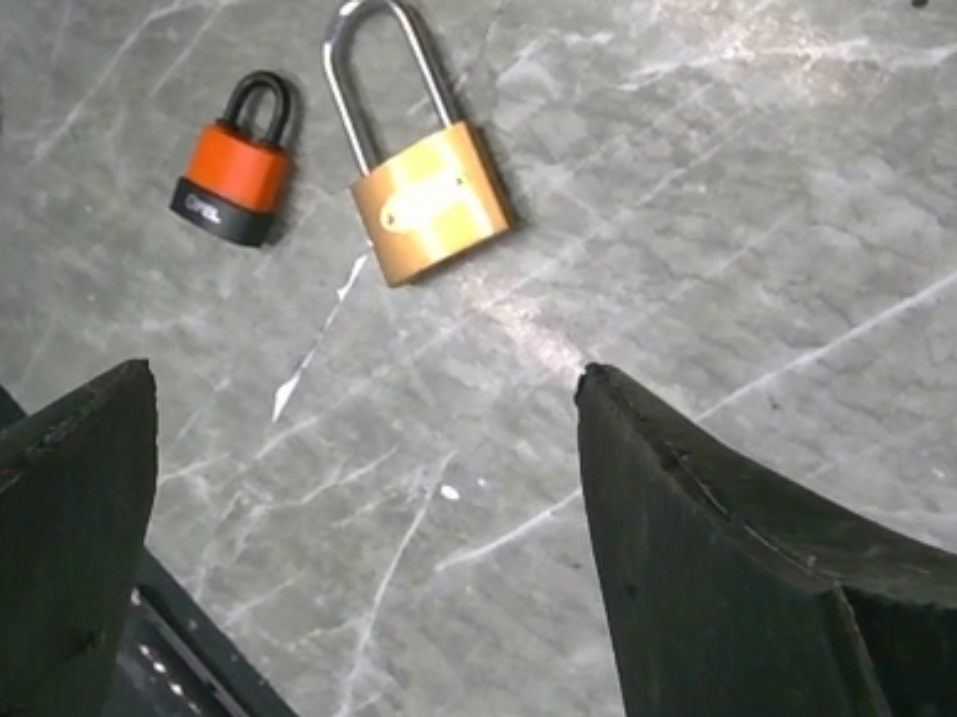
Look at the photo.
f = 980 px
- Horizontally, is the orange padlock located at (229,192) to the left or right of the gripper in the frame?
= left
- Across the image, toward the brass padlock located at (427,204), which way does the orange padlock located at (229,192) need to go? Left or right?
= right
